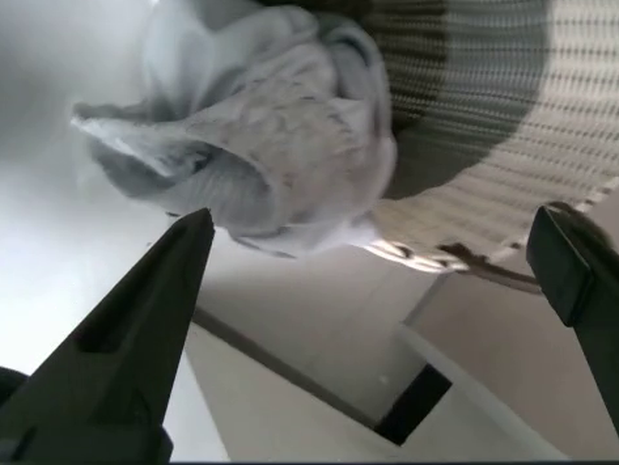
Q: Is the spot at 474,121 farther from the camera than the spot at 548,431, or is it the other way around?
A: spot at 548,431
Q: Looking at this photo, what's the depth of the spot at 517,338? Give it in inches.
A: 34.6
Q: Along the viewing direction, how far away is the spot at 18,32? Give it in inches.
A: 19.8
